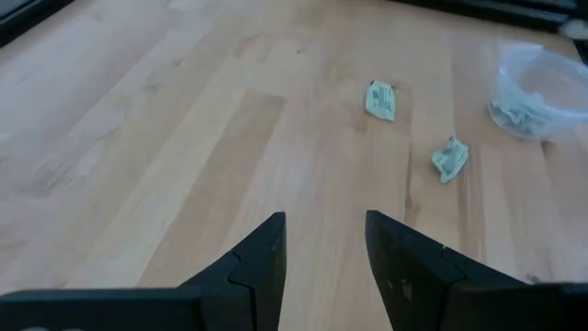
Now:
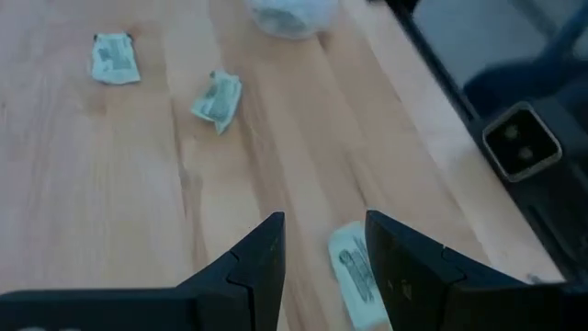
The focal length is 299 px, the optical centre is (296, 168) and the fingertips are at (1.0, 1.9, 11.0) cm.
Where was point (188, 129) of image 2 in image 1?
[419, 169]
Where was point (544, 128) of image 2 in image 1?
out of view
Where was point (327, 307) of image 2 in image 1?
out of view
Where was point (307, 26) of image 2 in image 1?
[533, 131]
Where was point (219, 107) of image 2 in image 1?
[449, 164]
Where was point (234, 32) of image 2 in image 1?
[470, 114]
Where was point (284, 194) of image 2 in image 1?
[482, 246]
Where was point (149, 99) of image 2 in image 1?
[395, 136]
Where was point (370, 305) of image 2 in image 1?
out of view
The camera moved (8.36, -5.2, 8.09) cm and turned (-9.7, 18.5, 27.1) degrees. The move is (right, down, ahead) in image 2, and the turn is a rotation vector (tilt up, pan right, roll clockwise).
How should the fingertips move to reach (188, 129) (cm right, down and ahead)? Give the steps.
Match in image 1: (419, 169)
Lens distortion: small
Without the rotation = (419, 169) rotated by (9.7, -18.5, -27.1) degrees = (297, 89)
Disparity in x = 297 − 188 = 109 px
Pixels from centre = 297 − 296 = 1 px
Depth = (focal length × move right − pixels from centre × move ahead) ÷ disparity = (299 × 8.36 − 1 × 8.09) ÷ 109 = (2499.64 − 8.09) ÷ 109 = 2491.55 ÷ 109 = 22.9 cm
Right of the camera = (x − centre x) × depth ÷ focal length = (188 − 296) × 22.9 ÷ 299 = -8.3 cm
Down from the camera = (y − centre y) × depth ÷ focal length = (129 − 168) × 22.9 ÷ 299 = -3.0 cm
From the fingertips = (right, down, depth) − fingertips = (-8.3, -3.0, 22.9) − (1.0, 1.9, 11.0) = (-9.3, -4.9, 11.9) cm
Between the fingers? no
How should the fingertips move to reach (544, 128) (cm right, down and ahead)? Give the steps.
Match in image 1: out of view, so can't triangulate
Depth by eye ≈ 18.9 cm
Right of the camera ≈ 15.9 cm
Down from the camera ≈ -2.6 cm
From the fingertips = (right, down, depth) − fingertips = (15.9, -2.6, 18.9) − (1.0, 1.9, 11.0) = (14.9, -4.5, 7.9) cm
Between the fingers? no
